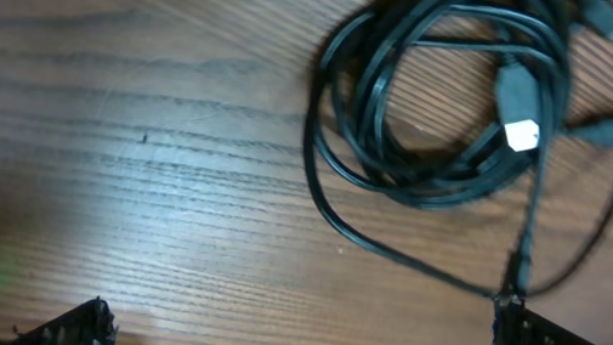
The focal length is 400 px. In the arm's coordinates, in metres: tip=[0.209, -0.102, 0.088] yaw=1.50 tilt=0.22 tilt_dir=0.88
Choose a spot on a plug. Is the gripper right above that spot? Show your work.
Plug: at (517, 91)
Where the gripper would land: (266, 135)
Gap right in the picture ≈ 0.108 m
Gap up in the picture ≈ 0.022 m
Picture right, in the arm's axes = (cos(yaw), sin(yaw)) = (cos(1.50), sin(1.50)) = (0.071, 0.997)
Picture up, in the arm's axes = (-sin(yaw), cos(yaw)) = (-0.997, 0.071)
Move = gap right · picture right + gap up · picture up = 0.108 · (0.071, 0.997) + 0.022 · (-0.997, 0.071) = (-0.014, 0.109) m
Target = tip + move = (0.209, -0.102) + (-0.014, 0.109) = (0.195, 0.007) m
Distance to move = √((-0.014)² + 0.109²) = 0.110 m
Lined up (within 0.02 m)? 0.110 ≥ 0.02, so no
